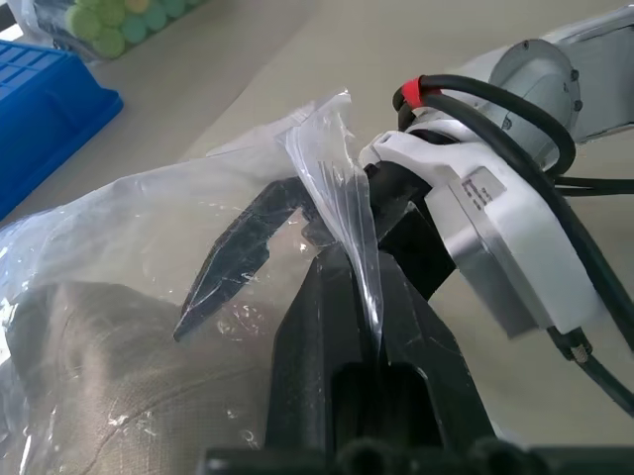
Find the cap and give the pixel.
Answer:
[90, 366]

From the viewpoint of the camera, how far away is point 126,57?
1.468 feet

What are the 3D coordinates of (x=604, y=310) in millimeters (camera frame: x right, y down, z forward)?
(75, 19, 100)

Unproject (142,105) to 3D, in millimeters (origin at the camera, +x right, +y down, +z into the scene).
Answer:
(-174, -134, 386)

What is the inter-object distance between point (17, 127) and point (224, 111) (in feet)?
0.55

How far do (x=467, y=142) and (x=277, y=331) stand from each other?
8.6 centimetres

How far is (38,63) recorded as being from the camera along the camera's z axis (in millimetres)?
330

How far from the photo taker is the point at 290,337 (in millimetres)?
66

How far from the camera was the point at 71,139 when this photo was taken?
351mm

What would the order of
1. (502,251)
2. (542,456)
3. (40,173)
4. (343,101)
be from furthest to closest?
1. (40,173)
2. (343,101)
3. (502,251)
4. (542,456)

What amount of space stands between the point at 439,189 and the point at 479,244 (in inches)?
0.90

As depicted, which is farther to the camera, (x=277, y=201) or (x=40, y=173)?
(x=40, y=173)

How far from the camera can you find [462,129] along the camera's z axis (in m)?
0.13

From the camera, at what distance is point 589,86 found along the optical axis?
0.17 m

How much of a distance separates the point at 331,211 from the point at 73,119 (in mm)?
352

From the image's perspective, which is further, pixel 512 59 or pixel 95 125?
pixel 95 125

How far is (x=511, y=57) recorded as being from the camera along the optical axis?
15.1cm

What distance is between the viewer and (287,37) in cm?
42.9
